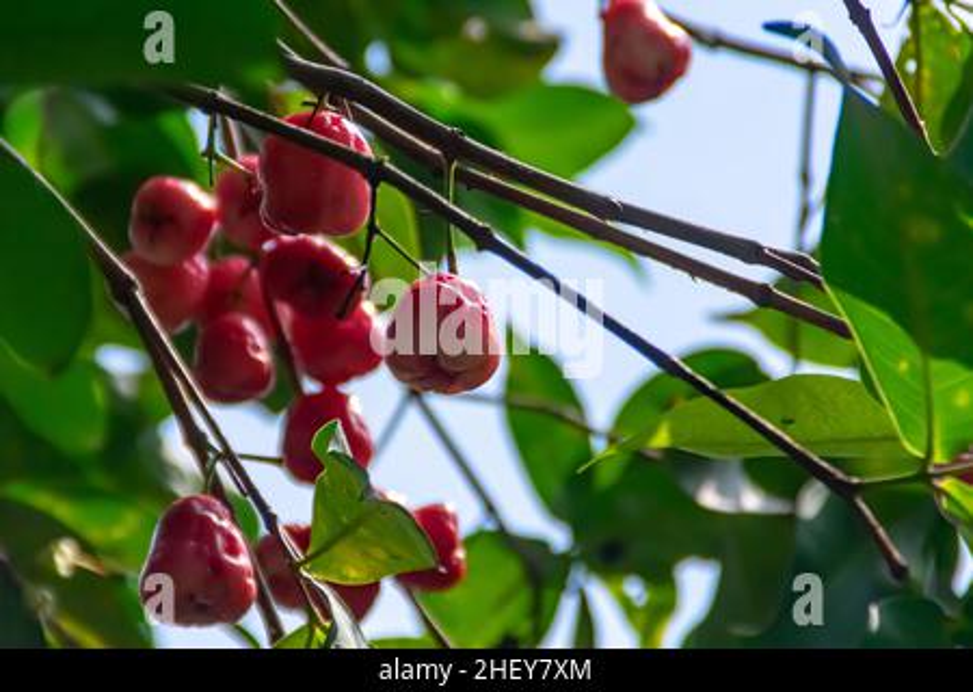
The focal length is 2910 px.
The width across the ripe red fruit at pixel (200, 565) works out to 0.033 m.
Along the camera's viewing axis, the cluster of red fruit at pixel (303, 323) is 1.043 m out.
From the viewpoint of this photo, the ripe red fruit at pixel (200, 565) is 0.872 m away.
From the viewpoint of this photo, the dark green leaf at pixel (548, 431) is 1.214 m away.
The camera is separated from the brown branch at pixel (548, 282) by 0.822 m.
A ruler laid along the cluster of red fruit at pixel (303, 323) would read about 0.167 m.
